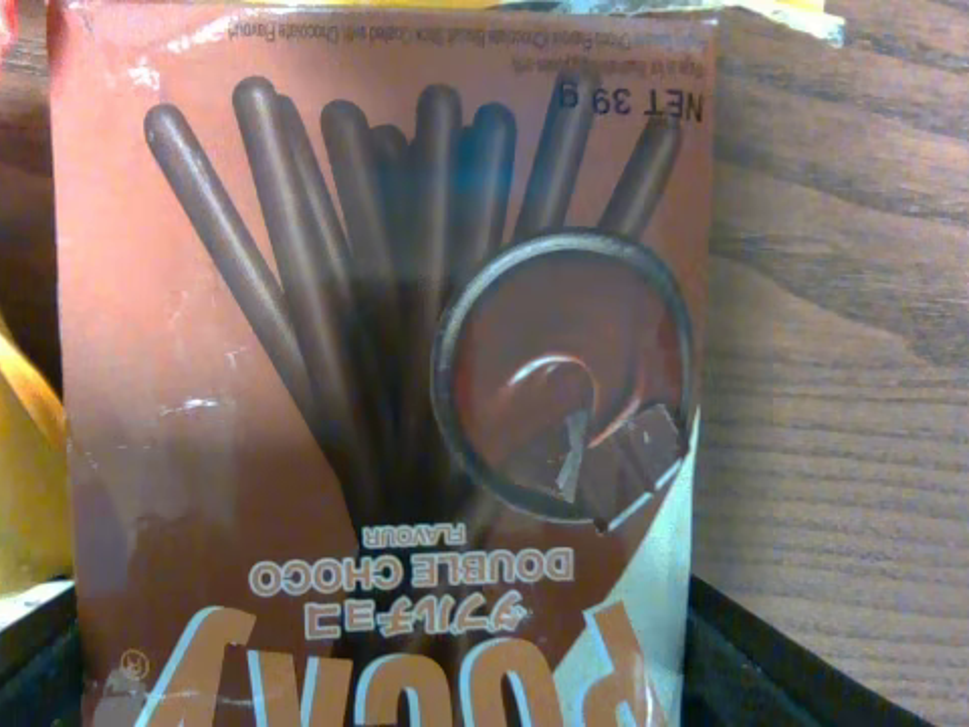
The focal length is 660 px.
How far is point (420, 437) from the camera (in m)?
0.071
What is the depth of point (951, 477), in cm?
11.0
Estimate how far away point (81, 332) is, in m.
0.069
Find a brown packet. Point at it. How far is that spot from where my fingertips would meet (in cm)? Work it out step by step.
Where the fingertips would meet: at (384, 596), depth ≈ 9.5 cm
Brown packet: at (382, 192), depth ≈ 7.0 cm
Forward = object depth - fingertip depth = 7.0 - 9.5 = -2.5 cm
Right of the fingertips ≈ 0.0 cm
Down from the fingertips ≈ -5.2 cm
Straight-line distance = √(forward² + right² + down²) = √((-2.5)² + 0.0² + (-5.2)²) = 5.8 cm
